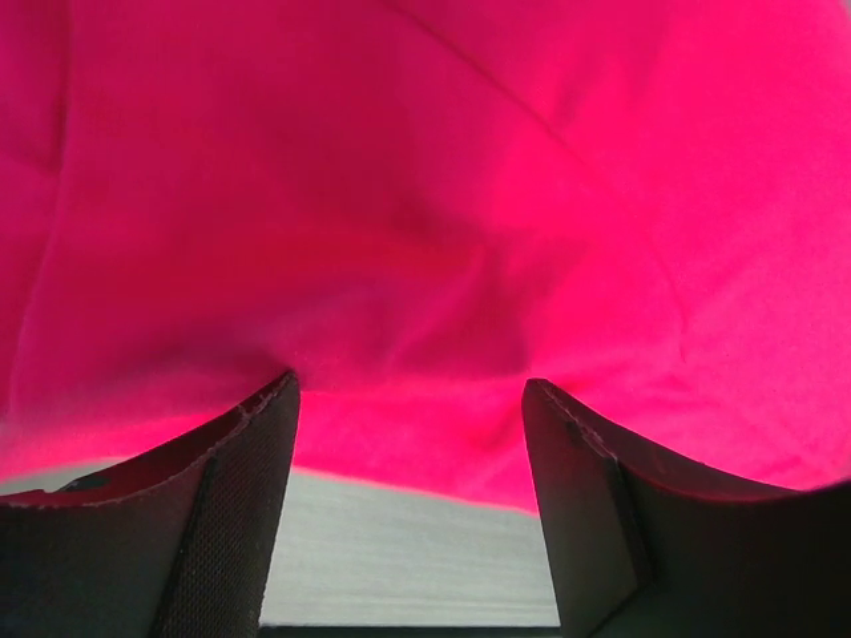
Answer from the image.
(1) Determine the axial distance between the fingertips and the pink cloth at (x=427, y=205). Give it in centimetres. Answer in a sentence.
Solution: The along-axis distance from the fingertips to the pink cloth at (x=427, y=205) works out to 2.8 centimetres.
